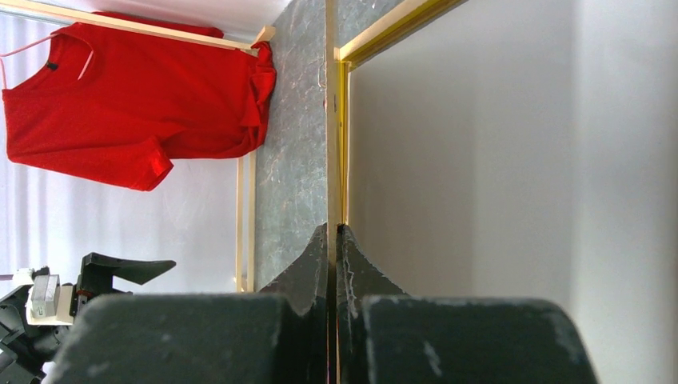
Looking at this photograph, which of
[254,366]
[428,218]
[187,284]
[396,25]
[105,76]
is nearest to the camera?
[254,366]

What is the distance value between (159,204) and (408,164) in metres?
0.72

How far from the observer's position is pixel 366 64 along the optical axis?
385 mm

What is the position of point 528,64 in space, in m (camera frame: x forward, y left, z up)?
(0.216, -0.120, 0.081)

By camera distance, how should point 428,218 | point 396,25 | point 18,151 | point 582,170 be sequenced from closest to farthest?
point 582,170 < point 428,218 < point 396,25 < point 18,151

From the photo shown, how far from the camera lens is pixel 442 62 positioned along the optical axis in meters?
0.28

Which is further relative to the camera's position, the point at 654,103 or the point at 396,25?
the point at 396,25

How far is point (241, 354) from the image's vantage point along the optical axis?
3.0 cm

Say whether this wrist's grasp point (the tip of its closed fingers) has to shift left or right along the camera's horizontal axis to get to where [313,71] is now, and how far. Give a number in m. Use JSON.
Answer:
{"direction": "left", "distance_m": 0.034}

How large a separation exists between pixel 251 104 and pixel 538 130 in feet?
2.06

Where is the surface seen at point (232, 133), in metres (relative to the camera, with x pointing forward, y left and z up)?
(0.730, 0.222, 0.127)

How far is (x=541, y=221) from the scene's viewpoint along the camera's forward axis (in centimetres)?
20.7

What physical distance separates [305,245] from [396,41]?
334 millimetres

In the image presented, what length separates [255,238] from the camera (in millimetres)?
832

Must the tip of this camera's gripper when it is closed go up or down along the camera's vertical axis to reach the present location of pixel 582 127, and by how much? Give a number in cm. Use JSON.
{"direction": "up", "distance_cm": 5.3}

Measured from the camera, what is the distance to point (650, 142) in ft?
0.53

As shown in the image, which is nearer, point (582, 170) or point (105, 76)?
point (582, 170)

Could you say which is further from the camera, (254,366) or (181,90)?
(181,90)

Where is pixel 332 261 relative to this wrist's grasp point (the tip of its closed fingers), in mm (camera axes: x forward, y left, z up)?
(-48, 0, -3)

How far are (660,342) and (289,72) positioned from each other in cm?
59.1

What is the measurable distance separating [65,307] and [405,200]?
1.583 feet

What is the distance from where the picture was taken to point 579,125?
0.621 feet

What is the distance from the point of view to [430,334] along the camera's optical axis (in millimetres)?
31

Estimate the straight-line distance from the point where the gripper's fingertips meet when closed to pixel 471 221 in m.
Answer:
0.15

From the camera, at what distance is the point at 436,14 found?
28.7cm

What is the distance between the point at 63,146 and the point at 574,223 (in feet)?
2.33

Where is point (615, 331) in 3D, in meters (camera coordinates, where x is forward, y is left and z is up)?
(0.173, -0.141, -0.070)
